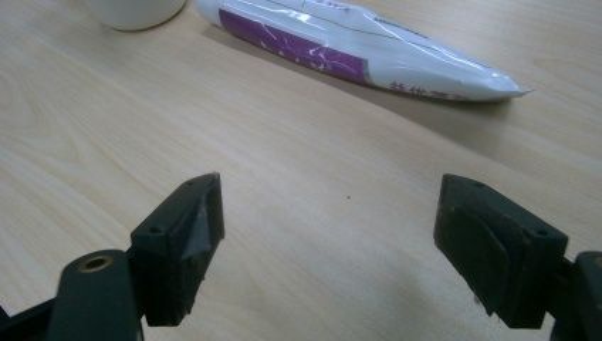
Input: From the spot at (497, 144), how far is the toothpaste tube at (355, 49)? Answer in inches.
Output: ~3.4 inches
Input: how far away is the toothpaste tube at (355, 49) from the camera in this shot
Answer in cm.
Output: ~16.4 centimetres
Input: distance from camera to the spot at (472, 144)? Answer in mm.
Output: ~153 millimetres
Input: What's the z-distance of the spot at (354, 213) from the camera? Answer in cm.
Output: ~14.0 centimetres
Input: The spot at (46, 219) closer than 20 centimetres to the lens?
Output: yes
